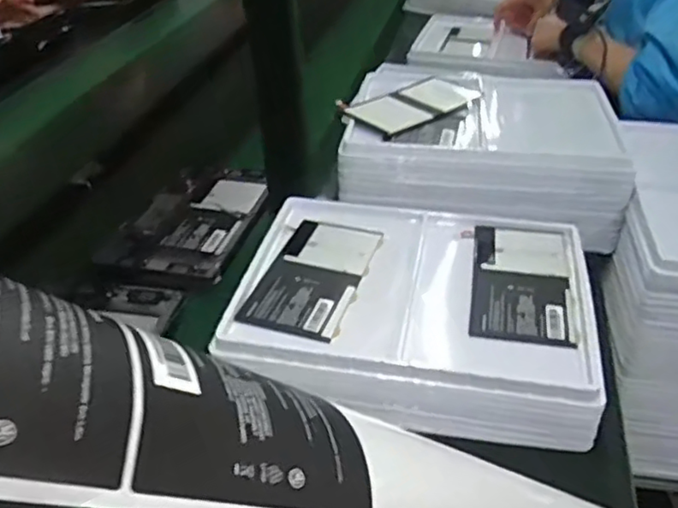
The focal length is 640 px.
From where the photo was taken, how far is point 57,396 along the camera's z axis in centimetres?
15.7

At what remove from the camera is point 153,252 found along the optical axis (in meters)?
0.752

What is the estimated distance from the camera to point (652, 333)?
0.670m

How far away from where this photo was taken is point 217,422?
0.184m

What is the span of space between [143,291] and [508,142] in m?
0.601

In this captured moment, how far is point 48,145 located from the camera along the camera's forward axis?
119.9 centimetres

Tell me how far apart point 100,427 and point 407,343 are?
403mm

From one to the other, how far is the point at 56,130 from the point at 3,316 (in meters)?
1.179

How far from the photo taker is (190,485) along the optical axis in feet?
0.557

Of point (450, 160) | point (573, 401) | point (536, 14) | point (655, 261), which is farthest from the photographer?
point (536, 14)

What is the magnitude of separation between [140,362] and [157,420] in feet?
0.060

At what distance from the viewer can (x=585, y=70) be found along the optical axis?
107.9cm

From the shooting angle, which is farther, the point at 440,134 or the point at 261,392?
the point at 440,134

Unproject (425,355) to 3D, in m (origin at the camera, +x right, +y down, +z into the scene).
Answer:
(0.071, 0.084, 0.532)

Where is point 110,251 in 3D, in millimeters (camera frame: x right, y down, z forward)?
(-264, -2, 743)

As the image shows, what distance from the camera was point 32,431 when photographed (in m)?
0.150

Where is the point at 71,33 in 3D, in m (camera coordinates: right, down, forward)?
(-0.581, -0.479, 1.393)

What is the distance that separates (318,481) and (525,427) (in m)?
0.376

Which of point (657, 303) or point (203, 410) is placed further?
point (657, 303)

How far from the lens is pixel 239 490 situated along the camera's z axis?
0.177 metres

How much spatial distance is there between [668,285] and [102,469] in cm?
60.7

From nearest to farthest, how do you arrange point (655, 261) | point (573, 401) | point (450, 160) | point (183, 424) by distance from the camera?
point (183, 424) → point (573, 401) → point (655, 261) → point (450, 160)

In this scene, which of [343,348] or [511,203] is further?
[511,203]
